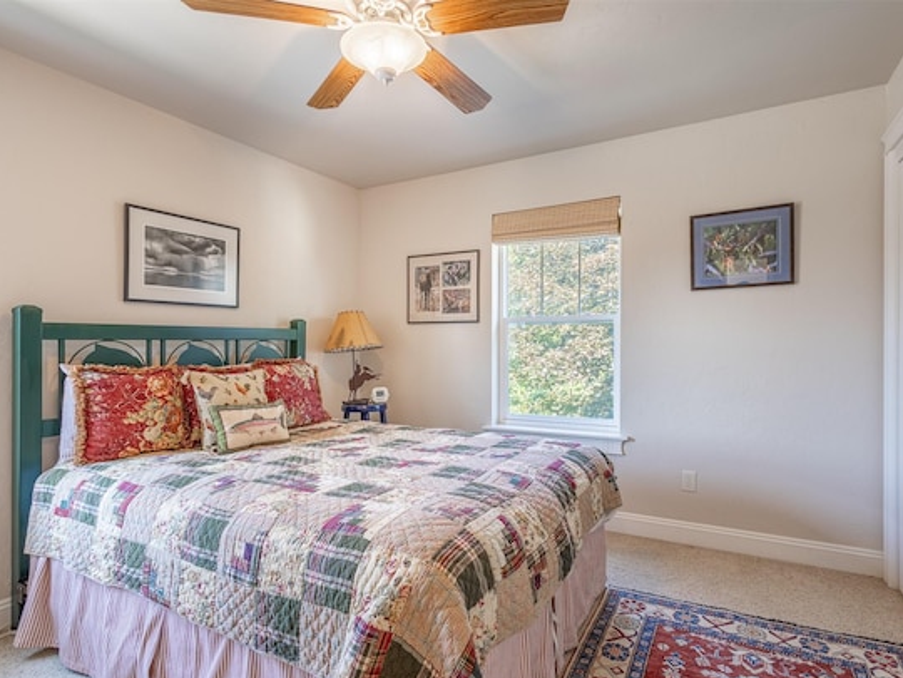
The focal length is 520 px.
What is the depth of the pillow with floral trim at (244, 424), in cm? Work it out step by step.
Opposite edges: (213, 430), (287, 417)
Actual size: about 34.6 cm
Size in pixels = sqrt((287 - 213)^2 + (430 - 417)^2) = 75 px
Distance = focal length * actual size / size in pixels = 520 * 34.6 / 75 = 239.9 cm
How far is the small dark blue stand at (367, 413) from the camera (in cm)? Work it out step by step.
Opposite edges: (342, 408), (386, 412)
Actual size: about 32.0 cm
Size in pixels = sqrt((386 - 342)^2 + (412 - 408)^2) = 44 px
Distance = focal length * actual size / size in pixels = 520 * 32.0 / 44 = 378.2 cm
